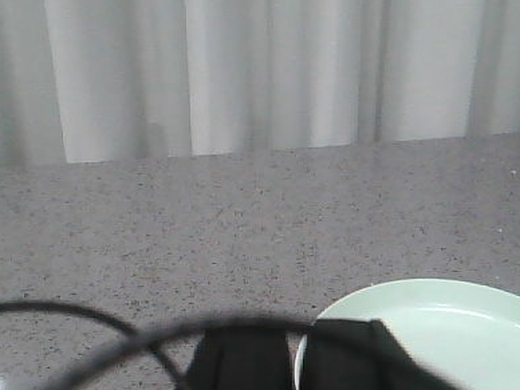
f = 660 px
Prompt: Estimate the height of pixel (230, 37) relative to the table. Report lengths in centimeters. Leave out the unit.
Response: 12

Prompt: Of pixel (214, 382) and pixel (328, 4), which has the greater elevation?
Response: pixel (214, 382)

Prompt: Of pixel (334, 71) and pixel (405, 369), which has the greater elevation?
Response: pixel (405, 369)

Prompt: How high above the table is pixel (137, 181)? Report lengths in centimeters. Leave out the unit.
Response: 0

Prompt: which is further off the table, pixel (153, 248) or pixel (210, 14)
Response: pixel (210, 14)

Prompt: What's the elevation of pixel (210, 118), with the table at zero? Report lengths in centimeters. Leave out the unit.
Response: 4

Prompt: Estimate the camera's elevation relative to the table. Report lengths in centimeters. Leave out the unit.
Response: 28

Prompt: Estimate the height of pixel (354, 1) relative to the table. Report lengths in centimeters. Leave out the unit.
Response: 15

